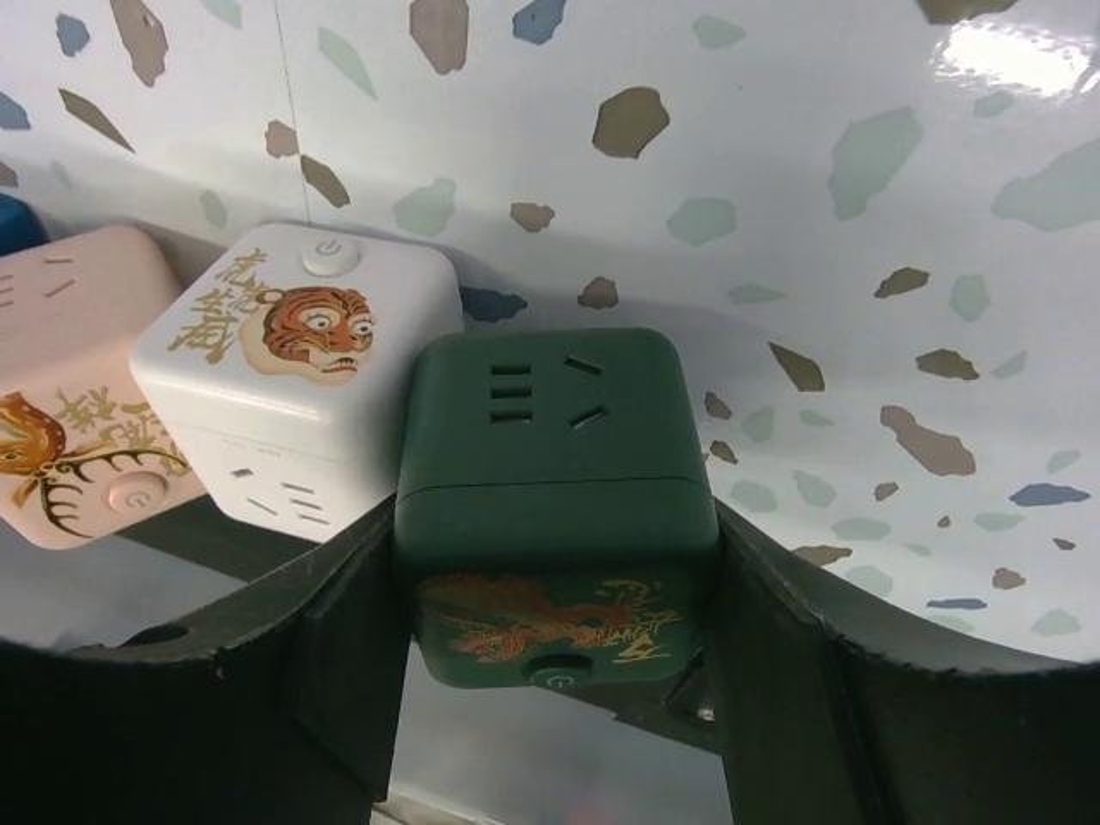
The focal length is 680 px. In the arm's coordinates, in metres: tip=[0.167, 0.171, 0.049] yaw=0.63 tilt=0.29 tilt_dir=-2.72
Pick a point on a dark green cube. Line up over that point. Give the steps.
Dark green cube: at (550, 463)
Spot straight below the gripper: (557, 504)
Offset right in the image ≈ 0.003 m
Offset up in the image ≈ 0.029 m
Image right, in the arm's axes = (cos(yaw), sin(yaw)) = (cos(0.63), sin(0.63)) = (0.808, 0.589)
Image up, in the arm's axes = (-sin(yaw), cos(yaw)) = (-0.589, 0.808)
Move = offset right × image right + offset up × image up = 0.003 × (0.808, 0.589) + 0.029 × (-0.589, 0.808) = (-0.015, 0.025) m
Goal = tip + move = (0.167, 0.171) + (-0.015, 0.025) = (0.152, 0.196) m
Length of the move = √((-0.015)² + 0.025²) = 0.029 m
Lined up to begin with (within 0.02 m)? 0.029 ≥ 0.02, so no
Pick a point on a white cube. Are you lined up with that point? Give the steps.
White cube: at (303, 370)
Spot straight below the gripper: (557, 504)
Offset right in the image ≈ -0.052 m
Offset up in the image ≈ 0.029 m
Image right, in the arm's axes = (cos(yaw), sin(yaw)) = (cos(0.63), sin(0.63)) = (0.808, 0.589)
Image up, in the arm's axes = (-sin(yaw), cos(yaw)) = (-0.589, 0.808)
Move = offset right × image right + offset up × image up = -0.052 × (0.808, 0.589) + 0.029 × (-0.589, 0.808) = (-0.059, -0.007) m
Goal = tip + move = (0.167, 0.171) + (-0.059, -0.007) = (0.108, 0.164) m
Length of the move = √((-0.059)² + (-0.007)²) = 0.059 m
Lined up (within 0.02 m)? 0.059 ≥ 0.02, so no
